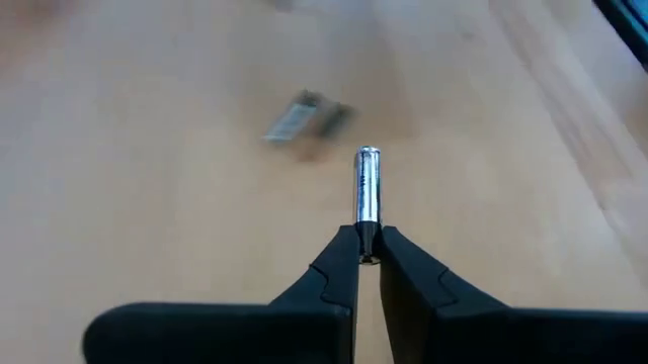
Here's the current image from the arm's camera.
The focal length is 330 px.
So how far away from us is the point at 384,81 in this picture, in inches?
approximately 9.2 inches
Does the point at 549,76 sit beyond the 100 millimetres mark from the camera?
yes
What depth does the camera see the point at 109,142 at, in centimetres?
approximately 20.2 centimetres
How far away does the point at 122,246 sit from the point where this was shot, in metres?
approximately 0.171 metres
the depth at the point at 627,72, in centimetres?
approximately 25.2 centimetres
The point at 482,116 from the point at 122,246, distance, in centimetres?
approximately 23.3 centimetres
